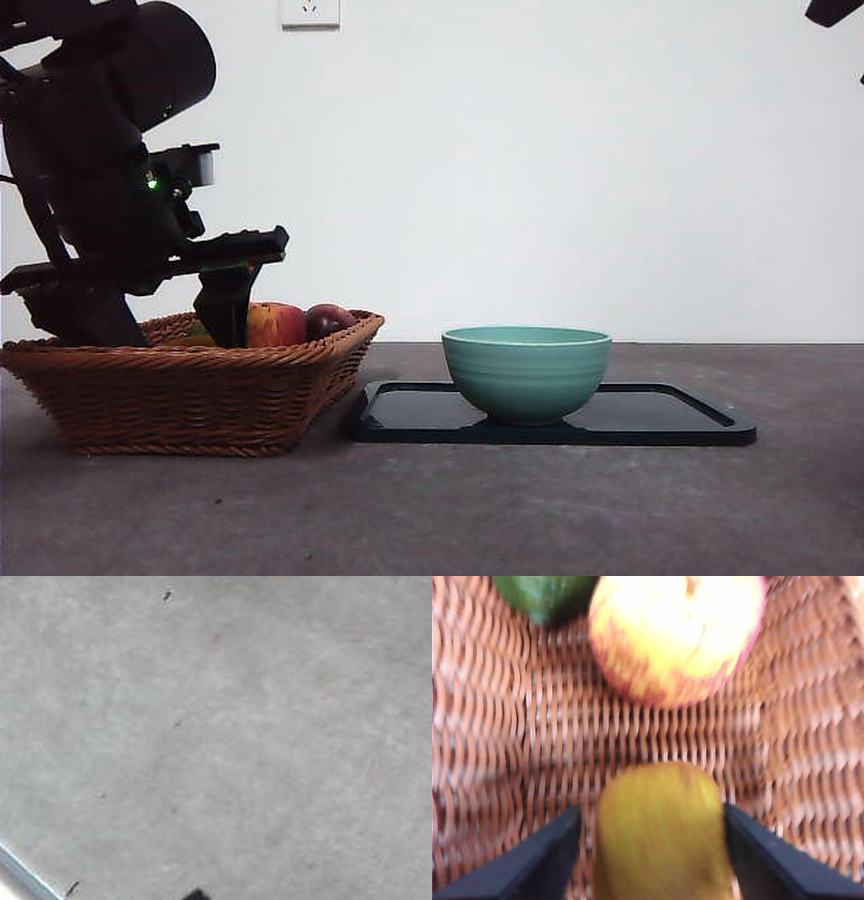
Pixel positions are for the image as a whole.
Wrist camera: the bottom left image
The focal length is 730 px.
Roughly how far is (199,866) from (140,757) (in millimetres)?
66

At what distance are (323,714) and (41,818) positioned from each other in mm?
152

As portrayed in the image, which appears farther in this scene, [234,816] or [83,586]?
[83,586]

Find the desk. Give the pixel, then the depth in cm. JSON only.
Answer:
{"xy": [333, 707], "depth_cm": 33.4}

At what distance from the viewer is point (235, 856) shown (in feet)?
1.083

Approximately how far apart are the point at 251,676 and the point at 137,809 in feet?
0.277

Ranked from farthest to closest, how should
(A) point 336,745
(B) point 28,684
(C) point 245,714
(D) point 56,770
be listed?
(B) point 28,684, (D) point 56,770, (C) point 245,714, (A) point 336,745

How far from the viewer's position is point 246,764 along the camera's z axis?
0.344m

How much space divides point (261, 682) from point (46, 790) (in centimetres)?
12.3

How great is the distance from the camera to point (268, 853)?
32.4 centimetres

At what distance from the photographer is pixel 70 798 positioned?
381 millimetres

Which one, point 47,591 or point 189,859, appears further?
point 47,591

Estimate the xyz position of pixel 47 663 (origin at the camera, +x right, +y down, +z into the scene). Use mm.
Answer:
(-90, -41, 421)

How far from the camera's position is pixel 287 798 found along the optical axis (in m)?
0.329

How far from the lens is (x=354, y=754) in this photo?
32.2 cm

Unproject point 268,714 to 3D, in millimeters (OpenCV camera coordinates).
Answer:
(25, -11, 348)

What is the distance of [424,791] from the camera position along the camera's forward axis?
30.2 centimetres

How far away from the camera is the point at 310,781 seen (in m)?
0.326
